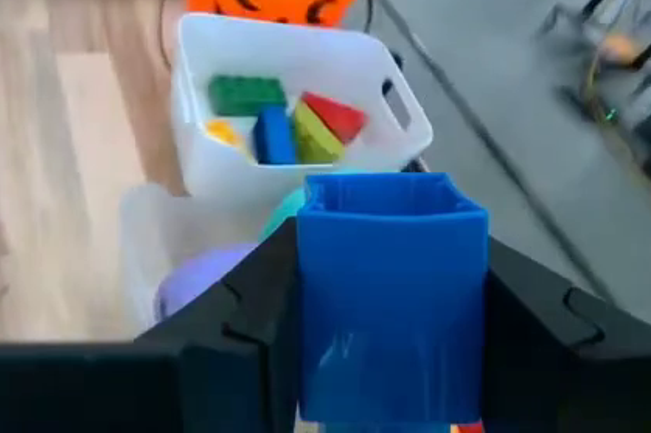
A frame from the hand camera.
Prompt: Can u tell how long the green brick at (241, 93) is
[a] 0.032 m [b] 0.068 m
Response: [b] 0.068 m

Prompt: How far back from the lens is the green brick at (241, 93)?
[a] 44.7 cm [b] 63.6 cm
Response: [a] 44.7 cm

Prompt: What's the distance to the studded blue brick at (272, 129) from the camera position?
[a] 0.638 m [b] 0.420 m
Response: [b] 0.420 m

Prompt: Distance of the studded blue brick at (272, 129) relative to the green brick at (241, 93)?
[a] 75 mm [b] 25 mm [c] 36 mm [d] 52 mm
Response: [d] 52 mm

